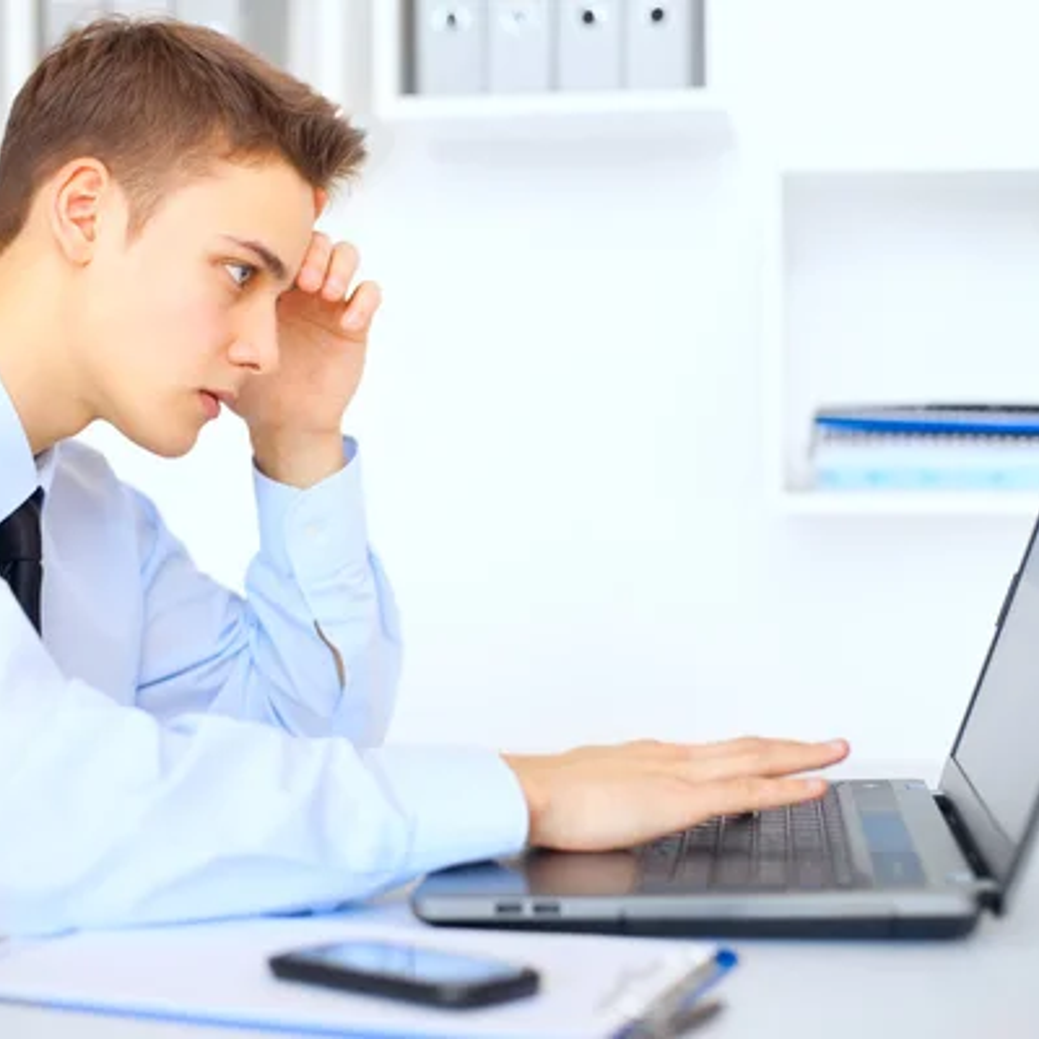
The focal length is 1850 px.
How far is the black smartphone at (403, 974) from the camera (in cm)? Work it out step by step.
Edges: (274, 954), (534, 994)
Real span across the line of sight ~ 12.5 cm
Span in the image = sqrt((534 - 274)**2 + (994 - 954)**2) = 263 px
Depth = focal length * real span / span in the image = 1850 * 12.5 / 263 = 87.9 cm
